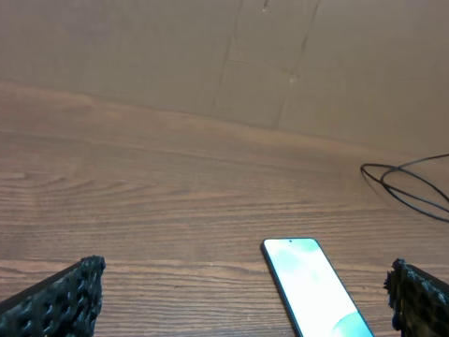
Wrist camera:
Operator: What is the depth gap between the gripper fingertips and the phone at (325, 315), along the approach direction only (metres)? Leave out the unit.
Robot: 0.13
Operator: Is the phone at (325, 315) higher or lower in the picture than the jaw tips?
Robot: lower
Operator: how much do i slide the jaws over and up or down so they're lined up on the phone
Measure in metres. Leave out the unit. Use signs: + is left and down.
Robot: [-0.07, 0.18]
